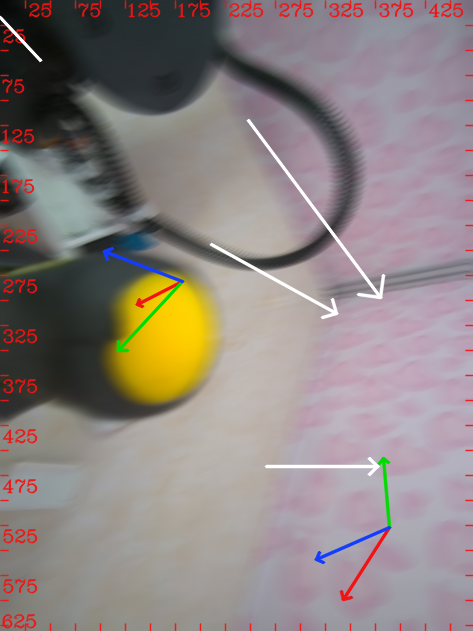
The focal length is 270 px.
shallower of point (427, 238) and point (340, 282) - point (427, 238)
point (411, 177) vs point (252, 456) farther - point (411, 177)
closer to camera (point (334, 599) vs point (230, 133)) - point (334, 599)
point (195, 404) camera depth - 34.5 cm
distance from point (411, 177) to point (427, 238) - 15.4 cm
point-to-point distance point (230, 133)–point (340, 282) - 49.9 cm
